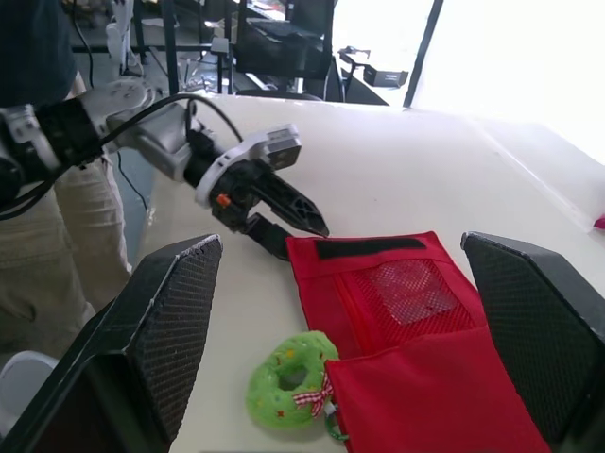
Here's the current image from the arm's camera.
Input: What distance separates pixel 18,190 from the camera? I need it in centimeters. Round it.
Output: I'd estimate 30 centimeters.
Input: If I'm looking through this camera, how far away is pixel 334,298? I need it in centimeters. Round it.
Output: The depth is 34 centimeters.
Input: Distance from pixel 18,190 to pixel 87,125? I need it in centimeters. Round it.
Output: Around 8 centimeters, point to point.
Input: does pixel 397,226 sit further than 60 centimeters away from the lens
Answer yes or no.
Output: No
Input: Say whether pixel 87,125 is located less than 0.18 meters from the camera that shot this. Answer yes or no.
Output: No
